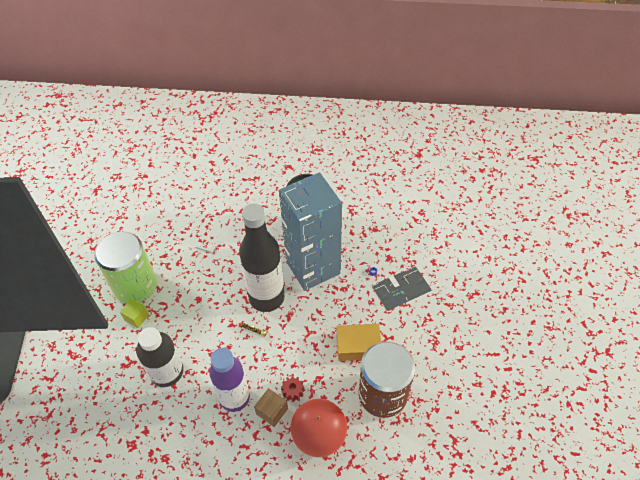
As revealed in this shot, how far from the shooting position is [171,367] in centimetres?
95.8

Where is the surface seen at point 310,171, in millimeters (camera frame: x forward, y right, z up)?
(1236, -18, 129)

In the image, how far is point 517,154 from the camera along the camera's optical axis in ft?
4.113

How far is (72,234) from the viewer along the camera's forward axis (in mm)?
1161

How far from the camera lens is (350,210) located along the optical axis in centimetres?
118.3

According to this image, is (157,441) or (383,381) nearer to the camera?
(383,381)

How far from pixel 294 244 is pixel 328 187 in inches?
4.39

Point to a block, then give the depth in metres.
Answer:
(134, 313), 1.036 metres

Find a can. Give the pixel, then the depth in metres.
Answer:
(385,379), 0.882 metres

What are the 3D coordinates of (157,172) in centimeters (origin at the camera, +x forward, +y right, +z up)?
(124.0, -30.8, 12.8)

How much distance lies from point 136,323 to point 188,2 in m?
0.604

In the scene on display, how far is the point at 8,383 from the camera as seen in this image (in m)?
0.992

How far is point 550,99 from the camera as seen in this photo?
1332 mm

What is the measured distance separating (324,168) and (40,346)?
0.581m

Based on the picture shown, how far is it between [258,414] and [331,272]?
0.262 m

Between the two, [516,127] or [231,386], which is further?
[516,127]

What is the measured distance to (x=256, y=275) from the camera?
97.3 cm

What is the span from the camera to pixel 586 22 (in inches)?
46.35

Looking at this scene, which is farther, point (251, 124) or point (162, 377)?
point (251, 124)
